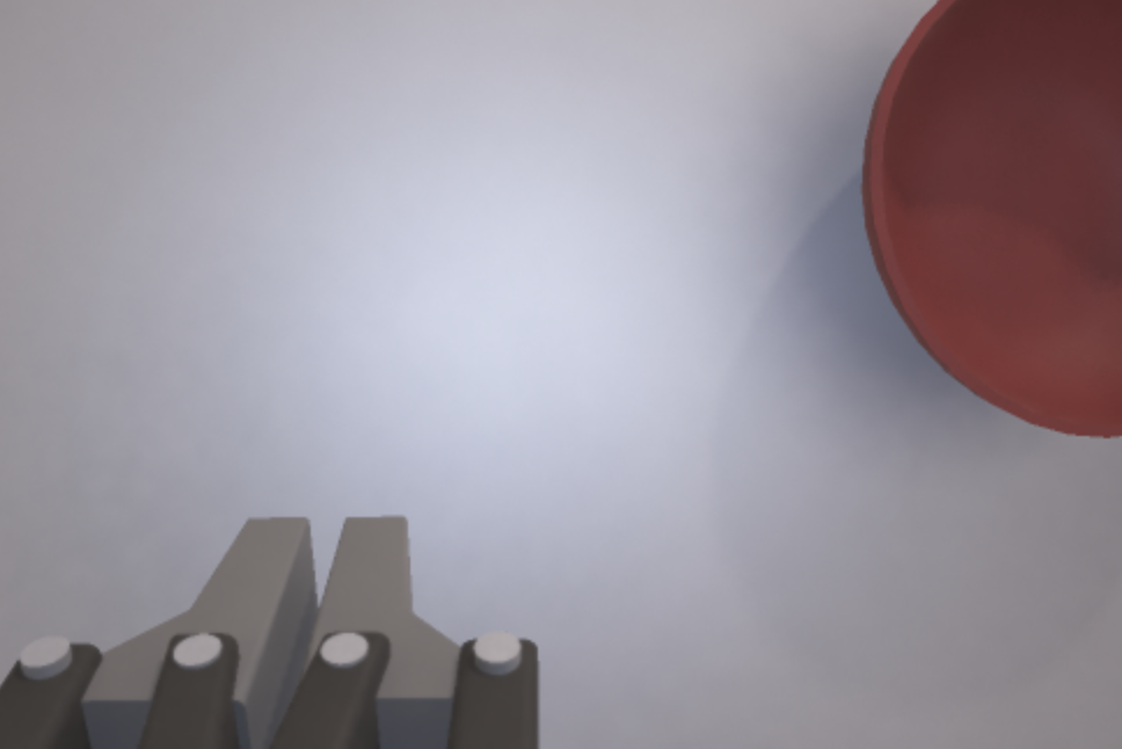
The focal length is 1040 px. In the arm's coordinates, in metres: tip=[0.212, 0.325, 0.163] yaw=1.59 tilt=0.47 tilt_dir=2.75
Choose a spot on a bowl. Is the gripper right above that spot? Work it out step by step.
Bowl: pixel (1009, 186)
Spot straight below the gripper: (328, 475)
Gap right in the image ≈ 0.184 m
Gap up in the image ≈ 0.072 m
Image right, in the arm's axes = (cos(yaw), sin(yaw)) = (cos(1.59), sin(1.59)) = (-0.019, 1.000)
Image up, in the arm's axes = (-sin(yaw), cos(yaw)) = (-1.000, -0.019)
Move = gap right × image right + gap up × image up = 0.184 × (-0.019, 1.000) + 0.072 × (-1.000, -0.019) = (-0.075, 0.183) m
New position = tip + move = (0.212, 0.325) + (-0.075, 0.183) = (0.137, 0.508) m
Distance to move = √((-0.075)² + 0.183²) = 0.198 m
Lined up (within 0.02 m)? 0.198 ≥ 0.02, so no
